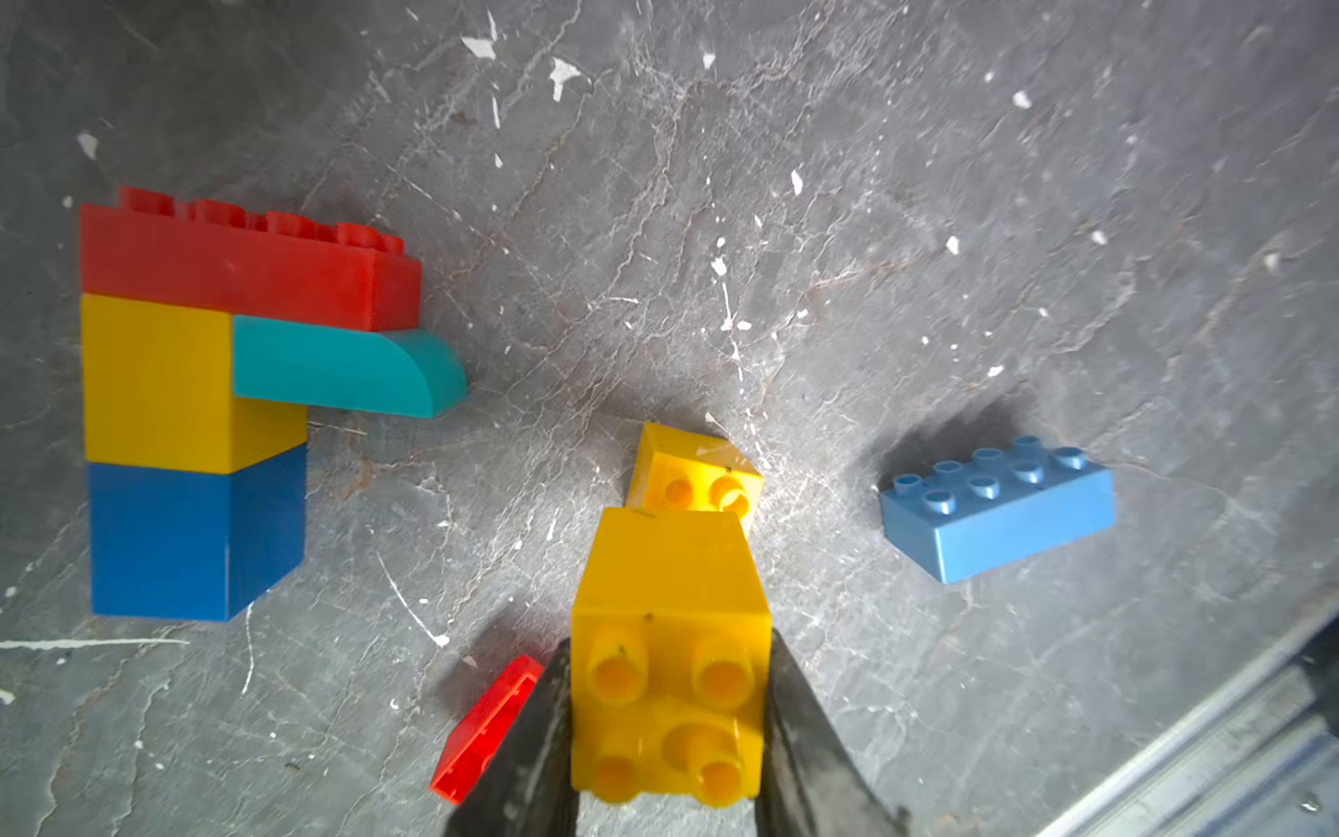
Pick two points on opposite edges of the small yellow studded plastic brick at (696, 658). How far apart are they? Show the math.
True size ≈ 3.0 cm
Opposite edges: (573, 653), (768, 661)
Size in pixels = √((768 - 573)² + (661 - 653)²) = 195 px
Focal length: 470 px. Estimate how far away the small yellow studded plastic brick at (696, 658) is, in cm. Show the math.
Depth = focal length · true size / size in pixels = 470 · 3.0 / 195 = 7.2 cm
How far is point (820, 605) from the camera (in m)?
0.184
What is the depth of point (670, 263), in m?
0.156
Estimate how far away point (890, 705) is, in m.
0.195
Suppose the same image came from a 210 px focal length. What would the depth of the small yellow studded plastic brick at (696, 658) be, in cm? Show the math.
Depth = focal length · true size / size in pixels = 210 · 3.0 / 195 = 3.2 cm
